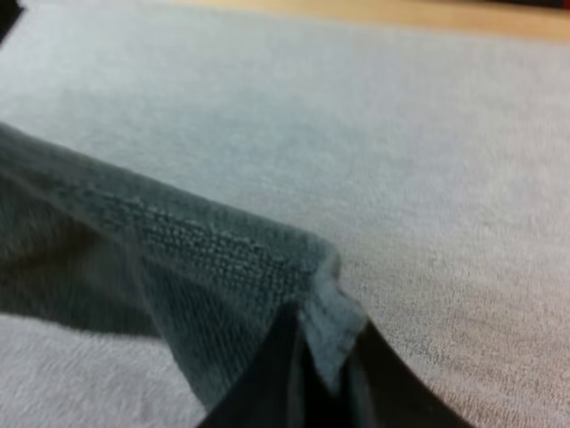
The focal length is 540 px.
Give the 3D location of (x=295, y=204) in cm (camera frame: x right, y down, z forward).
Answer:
(0.3, -1.6, 48.7)

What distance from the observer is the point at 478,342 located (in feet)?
1.326

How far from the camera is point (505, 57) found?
0.498 m

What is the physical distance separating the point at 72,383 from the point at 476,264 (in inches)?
13.60

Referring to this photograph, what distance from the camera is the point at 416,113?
19.53 inches

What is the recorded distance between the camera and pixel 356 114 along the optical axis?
1.675ft

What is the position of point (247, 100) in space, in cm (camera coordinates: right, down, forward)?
(-4.5, -12.3, 54.8)

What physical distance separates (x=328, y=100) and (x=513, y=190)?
0.190 m

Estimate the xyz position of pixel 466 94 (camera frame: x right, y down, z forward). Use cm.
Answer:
(15.7, -11.5, 49.2)

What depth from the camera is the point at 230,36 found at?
1.933 feet

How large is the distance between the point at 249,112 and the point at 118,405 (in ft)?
0.959

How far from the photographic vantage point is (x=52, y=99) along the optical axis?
608 millimetres

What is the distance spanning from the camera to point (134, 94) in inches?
23.01

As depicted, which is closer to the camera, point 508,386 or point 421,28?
point 508,386

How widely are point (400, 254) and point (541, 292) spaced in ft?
0.351

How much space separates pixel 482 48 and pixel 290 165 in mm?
208

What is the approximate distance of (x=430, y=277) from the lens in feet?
1.416

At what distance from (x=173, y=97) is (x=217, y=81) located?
0.164 ft

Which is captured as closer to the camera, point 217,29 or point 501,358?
point 501,358

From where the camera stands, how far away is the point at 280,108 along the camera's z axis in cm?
53.4
